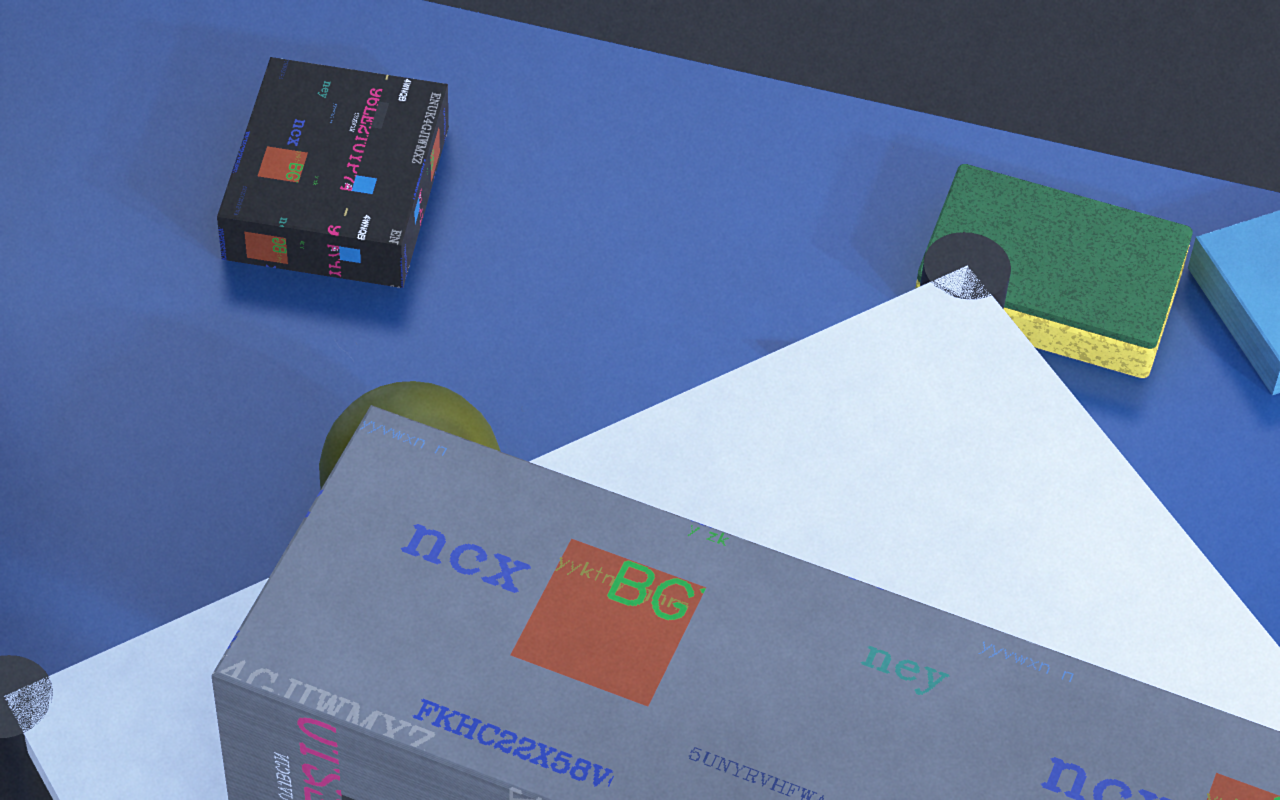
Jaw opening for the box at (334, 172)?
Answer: 0.08 m
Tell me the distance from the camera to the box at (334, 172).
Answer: 1.27 m
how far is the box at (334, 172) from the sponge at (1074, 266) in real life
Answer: 0.29 m
